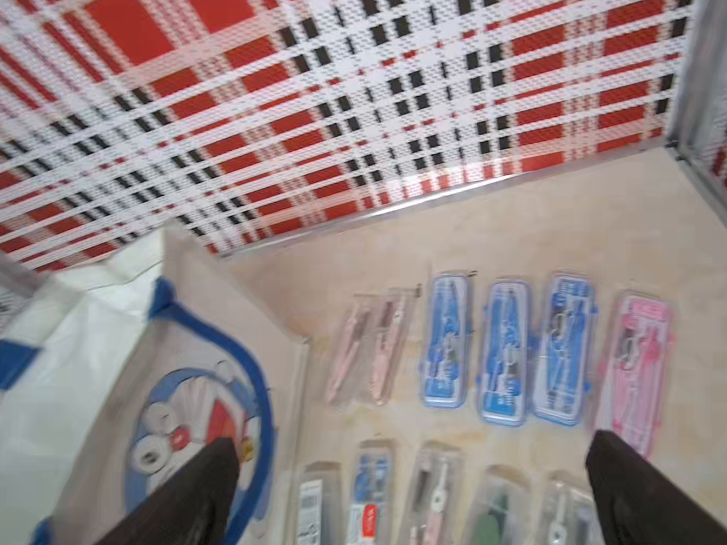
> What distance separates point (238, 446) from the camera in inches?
Point (238, 446) sits 13.5 in from the camera.
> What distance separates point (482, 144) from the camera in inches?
Point (482, 144) sits 22.1 in from the camera.
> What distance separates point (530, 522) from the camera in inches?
Point (530, 522) sits 12.2 in from the camera.
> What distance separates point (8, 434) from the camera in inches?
Point (8, 434) sits 14.7 in from the camera.
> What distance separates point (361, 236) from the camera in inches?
Point (361, 236) sits 24.1 in from the camera.
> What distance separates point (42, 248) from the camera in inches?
Point (42, 248) sits 30.1 in from the camera.
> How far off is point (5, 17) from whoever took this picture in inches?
In camera coordinates, point (5, 17) has a depth of 18.1 in.
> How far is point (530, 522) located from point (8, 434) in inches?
The real-world distance between point (530, 522) and point (8, 434) is approximately 18.7 in.
